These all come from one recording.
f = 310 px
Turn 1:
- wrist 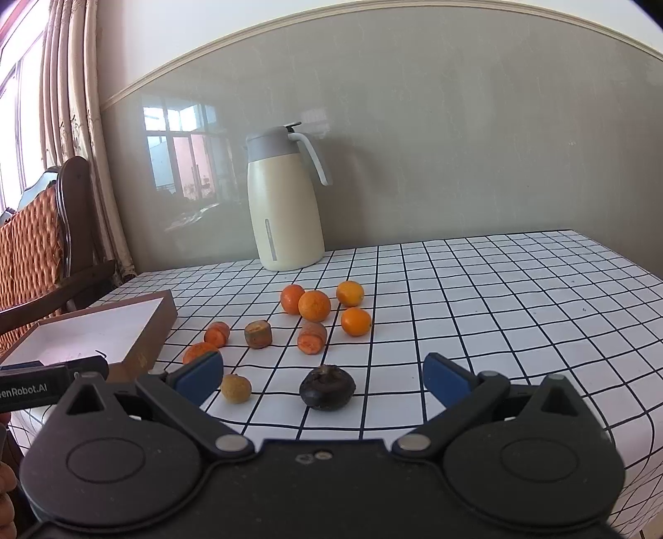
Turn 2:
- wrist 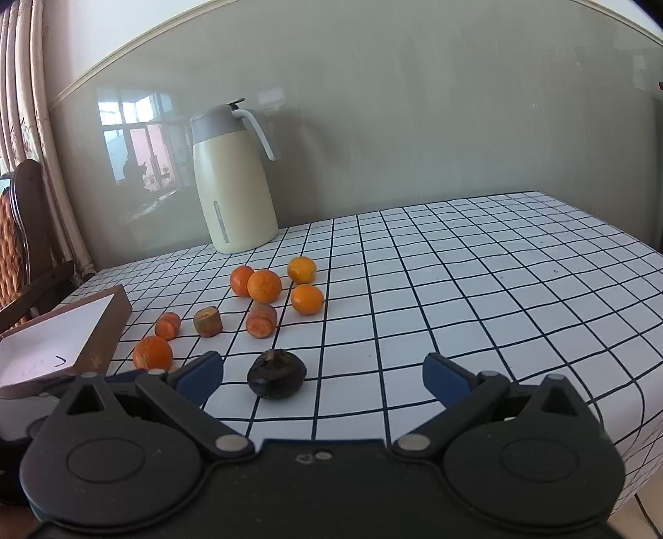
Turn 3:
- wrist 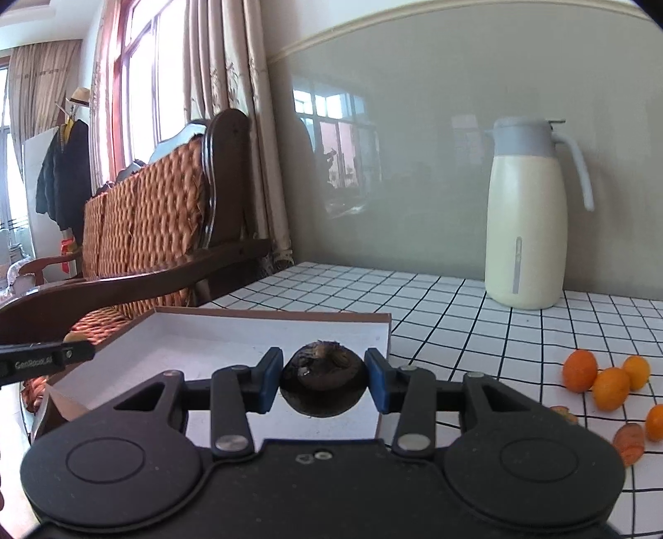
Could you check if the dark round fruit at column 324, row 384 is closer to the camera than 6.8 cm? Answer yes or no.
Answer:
no
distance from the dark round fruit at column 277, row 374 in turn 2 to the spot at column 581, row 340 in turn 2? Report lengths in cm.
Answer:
24.7 cm
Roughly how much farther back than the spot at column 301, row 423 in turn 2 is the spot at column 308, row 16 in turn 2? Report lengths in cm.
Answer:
27.4 cm
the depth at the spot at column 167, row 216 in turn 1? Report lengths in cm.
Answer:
75.9 cm
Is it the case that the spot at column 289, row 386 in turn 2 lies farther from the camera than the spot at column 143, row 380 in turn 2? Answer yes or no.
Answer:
yes
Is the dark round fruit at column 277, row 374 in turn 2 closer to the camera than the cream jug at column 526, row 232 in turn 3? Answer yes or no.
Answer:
yes
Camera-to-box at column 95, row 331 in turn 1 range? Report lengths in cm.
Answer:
44.1 cm
